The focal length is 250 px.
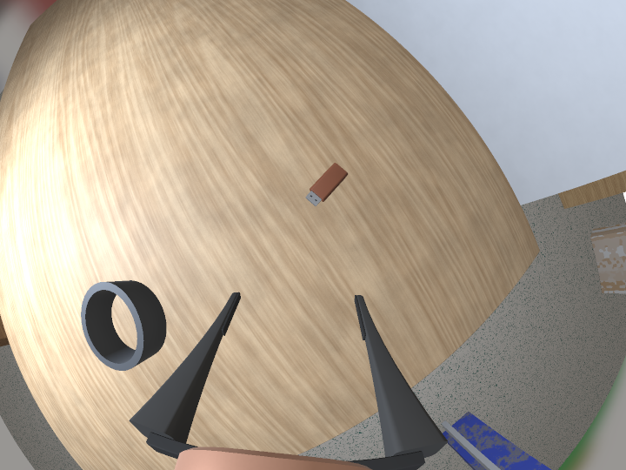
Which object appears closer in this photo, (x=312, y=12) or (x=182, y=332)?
(x=182, y=332)

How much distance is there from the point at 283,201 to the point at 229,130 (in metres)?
0.108

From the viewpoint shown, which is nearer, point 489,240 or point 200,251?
point 200,251

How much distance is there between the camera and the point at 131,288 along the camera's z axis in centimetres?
19.8

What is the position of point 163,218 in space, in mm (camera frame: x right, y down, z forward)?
(-165, -18, 239)

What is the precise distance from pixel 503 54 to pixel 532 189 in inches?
13.12

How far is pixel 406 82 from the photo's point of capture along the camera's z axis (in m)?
0.286

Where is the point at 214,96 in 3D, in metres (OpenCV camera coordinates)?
(-0.124, -0.174, 0.262)

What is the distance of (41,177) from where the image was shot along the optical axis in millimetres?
227

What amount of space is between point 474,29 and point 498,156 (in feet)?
1.078

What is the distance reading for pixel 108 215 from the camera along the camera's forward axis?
0.765 ft

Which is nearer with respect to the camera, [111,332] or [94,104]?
[111,332]

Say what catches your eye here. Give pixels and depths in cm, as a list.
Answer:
- plug [326, 184]: 24.8 cm

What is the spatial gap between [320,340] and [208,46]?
42.3 cm

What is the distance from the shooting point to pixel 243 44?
0.276 meters

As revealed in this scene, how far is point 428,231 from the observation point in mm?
259

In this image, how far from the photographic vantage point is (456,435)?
0.874m

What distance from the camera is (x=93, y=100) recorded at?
0.249 meters
